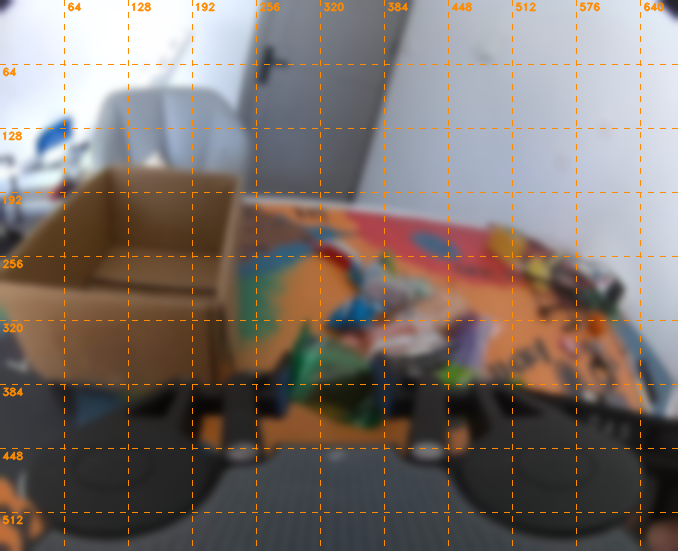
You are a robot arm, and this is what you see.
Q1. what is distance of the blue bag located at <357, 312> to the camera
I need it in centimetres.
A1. The camera is separated from the blue bag located at <357, 312> by 28 centimetres.

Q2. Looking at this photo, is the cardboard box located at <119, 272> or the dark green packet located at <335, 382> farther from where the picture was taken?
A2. Between the cardboard box located at <119, 272> and the dark green packet located at <335, 382>, the one lying at greater depth is the cardboard box.

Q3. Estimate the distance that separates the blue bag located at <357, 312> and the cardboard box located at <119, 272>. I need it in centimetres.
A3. Taking depth into account, the blue bag located at <357, 312> and the cardboard box located at <119, 272> are 24 centimetres apart.

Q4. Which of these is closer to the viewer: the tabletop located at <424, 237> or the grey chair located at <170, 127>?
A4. Between the tabletop located at <424, 237> and the grey chair located at <170, 127>, the one closer to the camera is the tabletop.

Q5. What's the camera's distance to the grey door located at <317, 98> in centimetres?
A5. The depth at the grey door located at <317, 98> is 162 centimetres.

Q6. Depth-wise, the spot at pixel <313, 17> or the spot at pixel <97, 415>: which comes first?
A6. In the comparison between the spot at pixel <313, 17> and the spot at pixel <97, 415>, the closer to the camera is the spot at pixel <97, 415>.

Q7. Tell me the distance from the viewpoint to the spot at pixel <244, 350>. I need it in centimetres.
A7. The camera is separated from the spot at pixel <244, 350> by 25 centimetres.

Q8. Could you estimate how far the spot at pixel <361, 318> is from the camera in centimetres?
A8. From the viewpoint of this photo, the spot at pixel <361, 318> is 28 centimetres away.

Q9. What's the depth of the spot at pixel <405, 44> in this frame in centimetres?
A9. In this image, the depth of the spot at pixel <405, 44> is roughly 145 centimetres.

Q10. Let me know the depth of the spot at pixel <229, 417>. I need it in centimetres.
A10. Judging by eye, the spot at pixel <229, 417> is 7 centimetres from the camera.

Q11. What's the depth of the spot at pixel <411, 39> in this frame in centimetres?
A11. Seen from the camera, the spot at pixel <411, 39> lies at a depth of 139 centimetres.

